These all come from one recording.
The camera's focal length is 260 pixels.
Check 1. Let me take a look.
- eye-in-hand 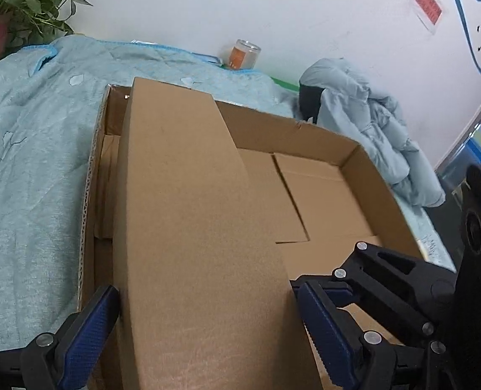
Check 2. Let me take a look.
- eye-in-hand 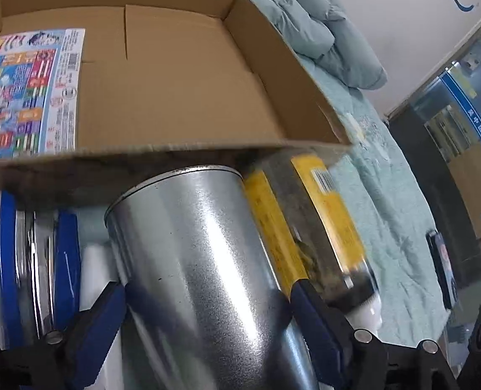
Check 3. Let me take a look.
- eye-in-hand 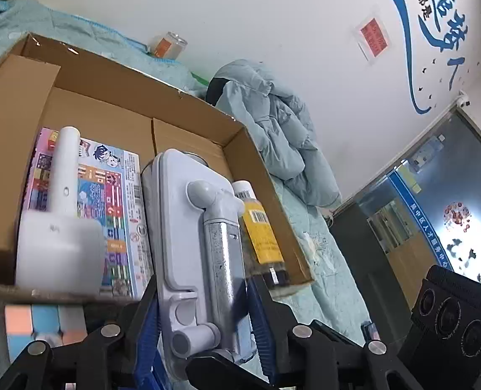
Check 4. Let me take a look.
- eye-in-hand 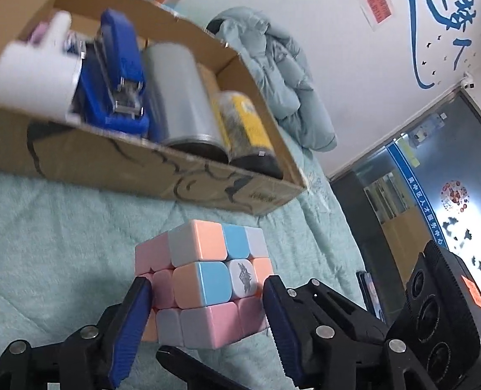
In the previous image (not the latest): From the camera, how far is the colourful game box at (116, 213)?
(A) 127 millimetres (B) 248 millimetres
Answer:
B
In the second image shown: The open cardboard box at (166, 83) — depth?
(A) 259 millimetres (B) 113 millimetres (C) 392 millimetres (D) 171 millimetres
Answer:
A
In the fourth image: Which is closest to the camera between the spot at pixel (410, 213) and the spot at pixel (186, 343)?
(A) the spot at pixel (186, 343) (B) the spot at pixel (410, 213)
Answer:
A
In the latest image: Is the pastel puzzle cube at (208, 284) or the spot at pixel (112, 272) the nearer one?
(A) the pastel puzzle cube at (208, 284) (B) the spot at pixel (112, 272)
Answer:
A
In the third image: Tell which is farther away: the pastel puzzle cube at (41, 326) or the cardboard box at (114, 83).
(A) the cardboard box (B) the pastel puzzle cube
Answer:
A
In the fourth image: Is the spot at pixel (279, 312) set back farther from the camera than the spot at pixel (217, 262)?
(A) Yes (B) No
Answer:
B
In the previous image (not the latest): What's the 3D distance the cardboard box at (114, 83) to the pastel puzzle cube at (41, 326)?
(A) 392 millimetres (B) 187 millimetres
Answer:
A
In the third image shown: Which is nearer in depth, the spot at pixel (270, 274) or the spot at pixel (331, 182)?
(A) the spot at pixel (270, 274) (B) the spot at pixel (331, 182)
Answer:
A
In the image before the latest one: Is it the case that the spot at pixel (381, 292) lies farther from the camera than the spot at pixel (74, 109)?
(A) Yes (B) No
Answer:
A
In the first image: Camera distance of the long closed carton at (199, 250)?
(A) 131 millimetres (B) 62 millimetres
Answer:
A
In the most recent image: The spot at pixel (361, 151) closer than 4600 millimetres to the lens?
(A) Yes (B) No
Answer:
A
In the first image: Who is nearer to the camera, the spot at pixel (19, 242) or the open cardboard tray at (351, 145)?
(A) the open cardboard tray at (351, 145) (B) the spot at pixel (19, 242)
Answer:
B
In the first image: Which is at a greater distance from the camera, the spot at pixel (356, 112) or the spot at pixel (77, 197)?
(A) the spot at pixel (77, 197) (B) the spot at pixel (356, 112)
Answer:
B
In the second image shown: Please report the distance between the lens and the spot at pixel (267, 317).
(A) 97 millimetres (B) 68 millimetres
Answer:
A
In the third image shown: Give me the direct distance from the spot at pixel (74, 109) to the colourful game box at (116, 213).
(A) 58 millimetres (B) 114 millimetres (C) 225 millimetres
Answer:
C
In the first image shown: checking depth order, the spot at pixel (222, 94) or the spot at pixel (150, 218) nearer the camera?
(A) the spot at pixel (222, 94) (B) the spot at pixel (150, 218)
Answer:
B
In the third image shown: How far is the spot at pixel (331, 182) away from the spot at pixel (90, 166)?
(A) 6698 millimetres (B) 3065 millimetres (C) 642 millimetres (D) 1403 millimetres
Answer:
C
